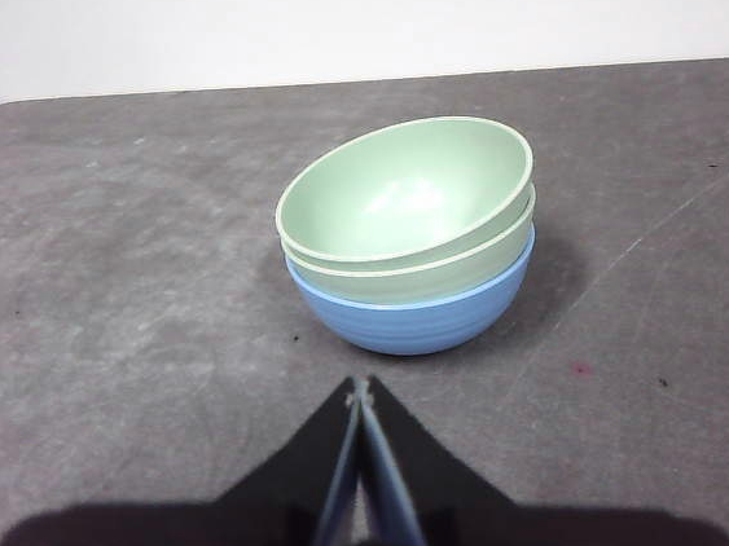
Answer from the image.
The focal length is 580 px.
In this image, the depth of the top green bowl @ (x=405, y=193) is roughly 0.37 meters.
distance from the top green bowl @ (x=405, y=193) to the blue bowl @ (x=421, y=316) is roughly 0.12 meters
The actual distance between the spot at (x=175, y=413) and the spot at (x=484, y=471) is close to 0.16 meters.
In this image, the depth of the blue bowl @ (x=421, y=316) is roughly 0.27 meters.
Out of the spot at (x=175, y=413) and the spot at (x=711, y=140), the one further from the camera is the spot at (x=711, y=140).
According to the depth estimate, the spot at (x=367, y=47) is 0.74 meters from the camera.
